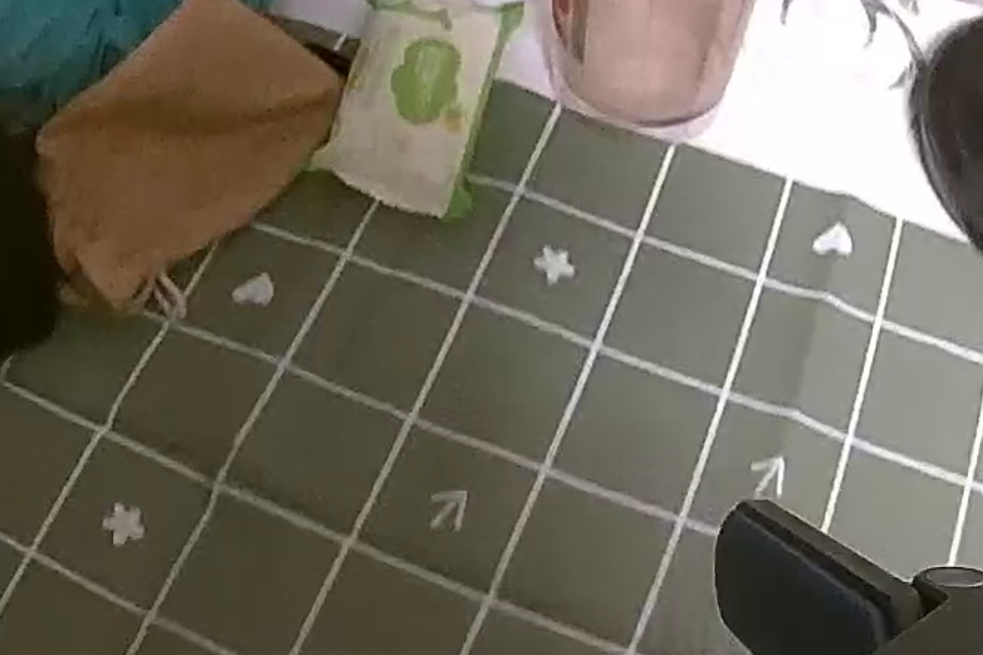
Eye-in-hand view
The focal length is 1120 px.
Q1. If this photo were cut into a left photo and a right photo, which one, left or right, would the brown pouch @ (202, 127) mostly be missing from?
A1. right

Q2. Suppose the image is cut down the middle and the two halves trade places. Would the brown pouch then sit in the right-hand half?
A2. yes

